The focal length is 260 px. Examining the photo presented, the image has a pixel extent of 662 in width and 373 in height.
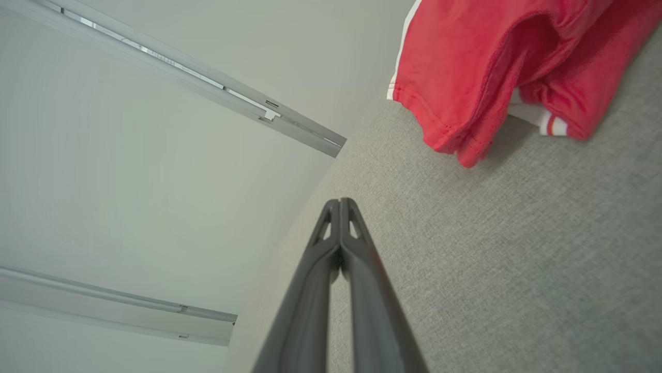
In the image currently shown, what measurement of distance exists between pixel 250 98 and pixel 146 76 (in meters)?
0.241

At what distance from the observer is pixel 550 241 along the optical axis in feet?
0.421

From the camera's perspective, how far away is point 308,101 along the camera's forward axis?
647 millimetres

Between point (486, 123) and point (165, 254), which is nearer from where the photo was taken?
point (486, 123)

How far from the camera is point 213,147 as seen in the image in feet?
2.247

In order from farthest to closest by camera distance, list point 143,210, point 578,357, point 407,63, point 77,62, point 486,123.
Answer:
point 143,210
point 77,62
point 407,63
point 486,123
point 578,357

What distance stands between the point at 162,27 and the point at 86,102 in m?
0.277

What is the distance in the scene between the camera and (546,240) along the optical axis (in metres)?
0.130

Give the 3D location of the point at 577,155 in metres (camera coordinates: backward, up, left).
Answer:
(-0.130, 0.016, -0.132)

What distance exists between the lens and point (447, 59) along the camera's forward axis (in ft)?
0.555

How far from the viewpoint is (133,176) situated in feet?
2.305

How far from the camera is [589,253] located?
0.371 ft

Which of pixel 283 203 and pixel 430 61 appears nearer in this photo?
pixel 430 61

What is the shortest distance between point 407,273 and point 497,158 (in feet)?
0.348

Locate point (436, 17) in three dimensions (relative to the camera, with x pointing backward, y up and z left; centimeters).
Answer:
(-18.7, 12.6, -8.0)

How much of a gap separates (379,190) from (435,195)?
0.074 m

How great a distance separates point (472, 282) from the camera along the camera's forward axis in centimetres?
15.5

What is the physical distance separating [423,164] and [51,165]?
953 millimetres

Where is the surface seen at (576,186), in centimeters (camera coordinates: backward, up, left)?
(-12.6, -0.1, -12.8)

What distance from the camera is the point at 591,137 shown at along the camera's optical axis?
127mm

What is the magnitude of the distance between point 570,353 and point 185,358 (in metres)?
1.177

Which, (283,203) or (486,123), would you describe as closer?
(486,123)

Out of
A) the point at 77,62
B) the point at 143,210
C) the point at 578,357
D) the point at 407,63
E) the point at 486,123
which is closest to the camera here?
the point at 578,357
